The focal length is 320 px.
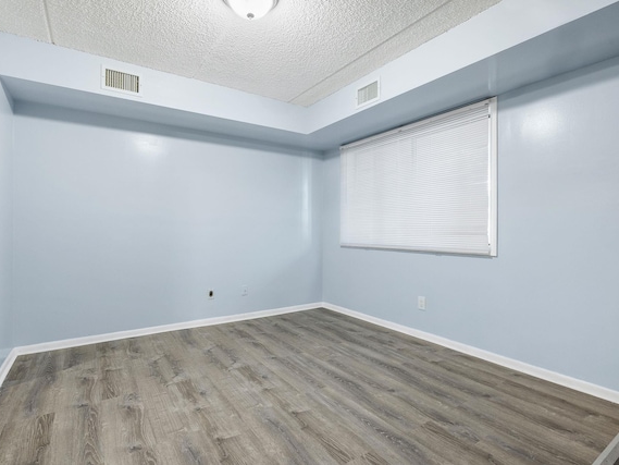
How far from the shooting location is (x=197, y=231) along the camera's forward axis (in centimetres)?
390

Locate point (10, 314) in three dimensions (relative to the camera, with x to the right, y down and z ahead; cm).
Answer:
(-273, 74, 284)

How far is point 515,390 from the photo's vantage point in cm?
243

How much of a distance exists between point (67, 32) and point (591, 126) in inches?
157

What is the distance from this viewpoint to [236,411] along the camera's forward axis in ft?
6.84

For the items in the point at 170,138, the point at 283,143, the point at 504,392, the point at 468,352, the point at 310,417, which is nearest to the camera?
the point at 310,417

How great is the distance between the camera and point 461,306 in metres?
3.21

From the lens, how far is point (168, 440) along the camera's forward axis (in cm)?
177

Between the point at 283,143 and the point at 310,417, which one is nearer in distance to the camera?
the point at 310,417

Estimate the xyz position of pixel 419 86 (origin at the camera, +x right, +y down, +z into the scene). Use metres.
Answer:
(0.92, -1.23, 2.76)

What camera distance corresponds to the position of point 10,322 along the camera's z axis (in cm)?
282

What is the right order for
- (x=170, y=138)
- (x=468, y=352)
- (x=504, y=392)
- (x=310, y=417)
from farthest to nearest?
(x=170, y=138)
(x=468, y=352)
(x=504, y=392)
(x=310, y=417)

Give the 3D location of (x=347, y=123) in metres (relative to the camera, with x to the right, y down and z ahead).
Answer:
(0.43, -1.24, 3.70)

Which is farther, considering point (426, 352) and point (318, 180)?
point (318, 180)

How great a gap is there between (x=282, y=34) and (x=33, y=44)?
6.69 feet

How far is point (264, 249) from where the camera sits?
4447 millimetres

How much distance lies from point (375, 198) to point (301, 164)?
1.30 meters

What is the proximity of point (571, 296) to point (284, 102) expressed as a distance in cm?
336

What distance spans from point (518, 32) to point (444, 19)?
0.52 meters

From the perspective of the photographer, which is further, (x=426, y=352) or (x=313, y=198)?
(x=313, y=198)

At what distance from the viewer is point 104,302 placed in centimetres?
334

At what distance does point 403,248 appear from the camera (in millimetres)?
3785

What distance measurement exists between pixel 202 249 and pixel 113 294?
3.48 feet
